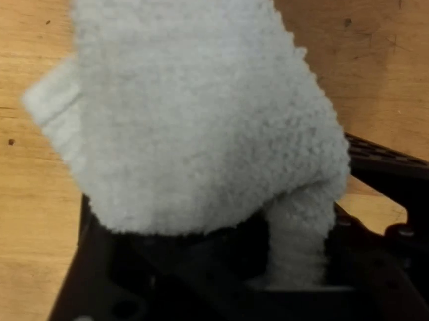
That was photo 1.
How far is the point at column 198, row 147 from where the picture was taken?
About 0.099 meters
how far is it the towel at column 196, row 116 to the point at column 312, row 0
About 0.189 meters
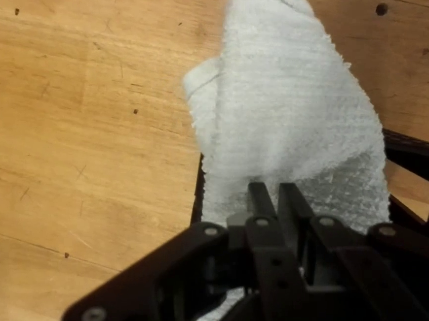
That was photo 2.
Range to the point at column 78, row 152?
About 0.352 meters
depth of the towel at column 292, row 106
About 0.167 meters
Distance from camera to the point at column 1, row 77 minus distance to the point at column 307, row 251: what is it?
About 0.215 meters
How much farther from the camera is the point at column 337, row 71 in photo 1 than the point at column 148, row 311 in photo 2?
0.170 meters
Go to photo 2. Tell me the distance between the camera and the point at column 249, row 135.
About 0.169 meters
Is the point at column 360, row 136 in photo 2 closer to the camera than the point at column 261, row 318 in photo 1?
No
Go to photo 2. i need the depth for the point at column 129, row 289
About 0.092 meters
